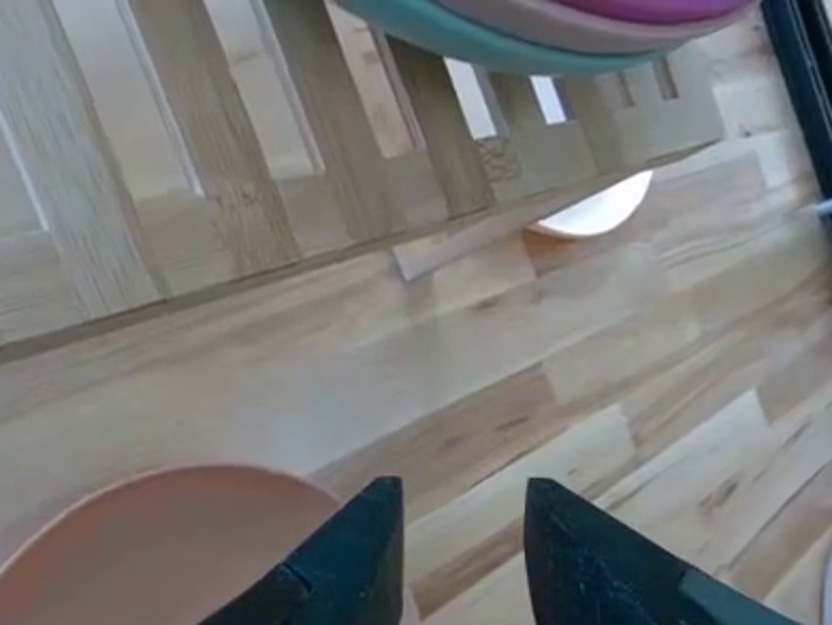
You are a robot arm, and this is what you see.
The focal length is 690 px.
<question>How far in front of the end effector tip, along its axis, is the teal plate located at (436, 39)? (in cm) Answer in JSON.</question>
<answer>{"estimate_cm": 5.6}</answer>
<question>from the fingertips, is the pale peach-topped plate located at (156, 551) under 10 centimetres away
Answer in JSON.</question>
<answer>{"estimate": false}</answer>
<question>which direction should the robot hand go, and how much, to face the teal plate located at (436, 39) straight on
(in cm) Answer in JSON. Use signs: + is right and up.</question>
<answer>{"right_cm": -0.5, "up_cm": 7.4}</answer>
